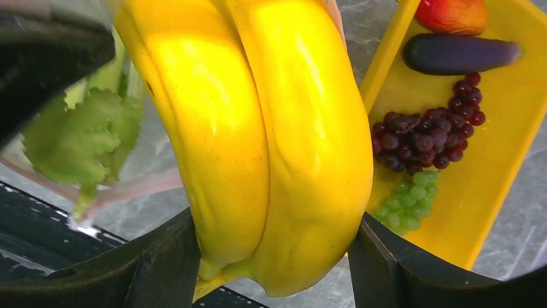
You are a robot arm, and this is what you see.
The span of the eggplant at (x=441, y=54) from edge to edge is 4.7 centimeters.
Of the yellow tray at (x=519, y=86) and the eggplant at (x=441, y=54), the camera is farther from the yellow tray.
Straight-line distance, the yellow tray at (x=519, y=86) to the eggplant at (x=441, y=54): 15.6 centimeters.
